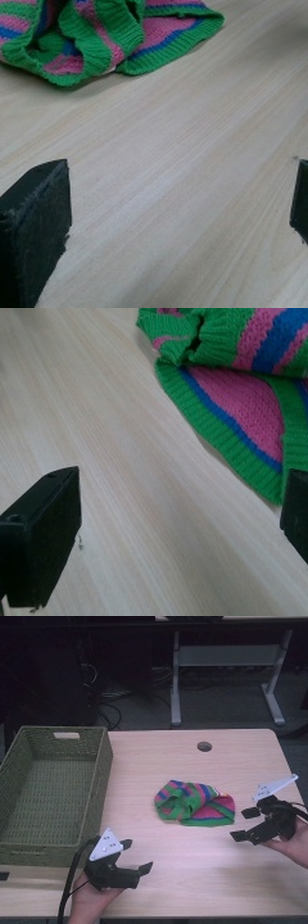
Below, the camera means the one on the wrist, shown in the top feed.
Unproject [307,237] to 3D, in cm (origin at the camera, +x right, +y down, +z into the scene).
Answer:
(4.6, 2.5, 9.3)

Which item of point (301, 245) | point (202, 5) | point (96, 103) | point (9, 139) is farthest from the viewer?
point (202, 5)

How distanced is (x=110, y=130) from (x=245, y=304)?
127 mm

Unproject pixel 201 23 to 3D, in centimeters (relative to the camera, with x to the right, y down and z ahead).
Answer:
(4.7, -12.8, 30.8)

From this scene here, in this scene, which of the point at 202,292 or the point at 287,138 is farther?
the point at 287,138

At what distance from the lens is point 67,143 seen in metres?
0.194

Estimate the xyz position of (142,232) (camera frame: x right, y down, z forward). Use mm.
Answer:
(-6, 41, 162)

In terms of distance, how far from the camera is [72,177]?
0.179 m

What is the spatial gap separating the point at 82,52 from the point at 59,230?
16.7 cm

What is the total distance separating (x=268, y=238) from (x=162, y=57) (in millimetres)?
170

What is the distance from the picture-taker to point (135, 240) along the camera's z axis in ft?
0.521

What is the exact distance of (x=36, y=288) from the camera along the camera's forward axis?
0.236ft

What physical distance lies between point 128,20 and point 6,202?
7.88 inches

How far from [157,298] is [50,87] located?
0.161 meters

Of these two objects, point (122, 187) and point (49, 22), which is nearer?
point (122, 187)

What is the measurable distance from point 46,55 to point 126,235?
158mm

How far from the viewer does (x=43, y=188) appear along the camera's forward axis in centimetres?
7.6

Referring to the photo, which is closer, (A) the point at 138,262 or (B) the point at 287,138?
(A) the point at 138,262

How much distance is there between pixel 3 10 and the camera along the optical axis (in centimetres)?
24.4

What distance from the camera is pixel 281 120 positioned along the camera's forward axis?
9.24 inches

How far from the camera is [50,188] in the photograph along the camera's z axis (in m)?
0.079

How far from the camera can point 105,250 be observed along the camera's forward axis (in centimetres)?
15.3

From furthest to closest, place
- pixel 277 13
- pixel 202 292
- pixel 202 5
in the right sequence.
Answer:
1. pixel 277 13
2. pixel 202 5
3. pixel 202 292
